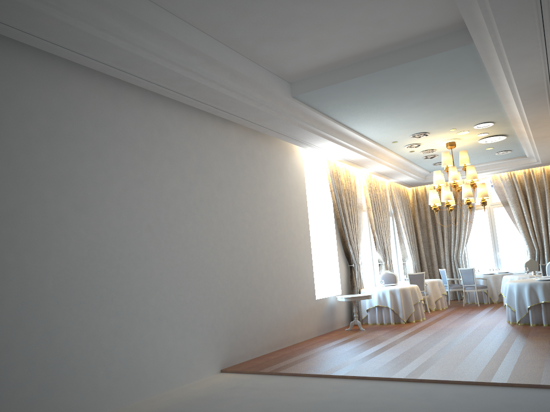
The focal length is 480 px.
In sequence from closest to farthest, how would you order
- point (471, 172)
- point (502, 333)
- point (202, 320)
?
point (202, 320), point (502, 333), point (471, 172)

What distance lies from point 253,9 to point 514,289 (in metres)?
7.64

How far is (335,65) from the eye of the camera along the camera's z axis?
7482 millimetres

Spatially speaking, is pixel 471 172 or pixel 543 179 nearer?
pixel 471 172

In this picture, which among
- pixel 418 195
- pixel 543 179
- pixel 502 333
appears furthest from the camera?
pixel 418 195

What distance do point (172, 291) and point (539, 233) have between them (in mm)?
12903

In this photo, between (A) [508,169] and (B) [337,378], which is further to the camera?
(A) [508,169]

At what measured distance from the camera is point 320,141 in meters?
10.0

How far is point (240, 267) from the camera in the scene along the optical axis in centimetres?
820

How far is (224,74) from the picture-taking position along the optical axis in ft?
22.0

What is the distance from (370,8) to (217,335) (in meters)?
5.16

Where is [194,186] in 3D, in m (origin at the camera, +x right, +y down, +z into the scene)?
(-1.26, -0.30, 7.45)

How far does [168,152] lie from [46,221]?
2.26m

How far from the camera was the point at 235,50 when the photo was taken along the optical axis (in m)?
6.69

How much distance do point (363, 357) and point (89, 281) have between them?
4295 mm

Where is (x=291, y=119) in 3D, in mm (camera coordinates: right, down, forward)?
(304, -1557, 8549)

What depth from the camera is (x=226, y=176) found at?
821 centimetres

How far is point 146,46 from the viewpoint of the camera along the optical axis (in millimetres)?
5529

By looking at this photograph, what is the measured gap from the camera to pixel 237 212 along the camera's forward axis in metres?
8.35

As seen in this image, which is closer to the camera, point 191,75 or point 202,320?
point 191,75

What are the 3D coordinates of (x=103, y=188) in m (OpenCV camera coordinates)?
(-2.14, -0.23, 5.97)

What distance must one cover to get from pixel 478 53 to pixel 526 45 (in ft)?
2.64

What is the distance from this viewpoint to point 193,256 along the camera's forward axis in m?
7.20
